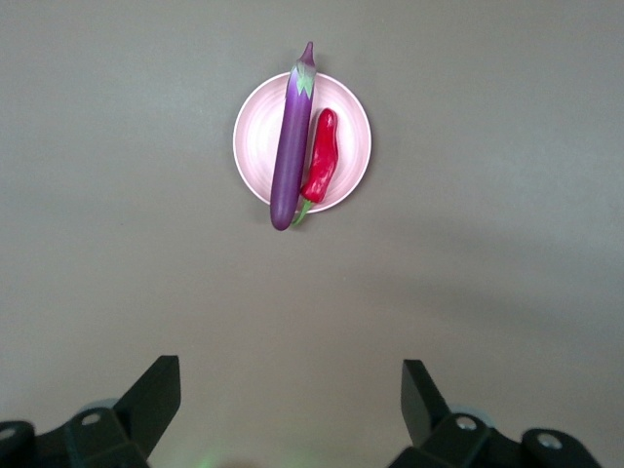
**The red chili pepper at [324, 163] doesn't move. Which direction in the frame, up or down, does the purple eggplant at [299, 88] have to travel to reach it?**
down

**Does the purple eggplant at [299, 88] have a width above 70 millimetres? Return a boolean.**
false

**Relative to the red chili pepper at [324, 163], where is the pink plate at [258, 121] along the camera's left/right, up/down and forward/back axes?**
left by 95 millimetres, up by 67 millimetres, forward by 26 millimetres

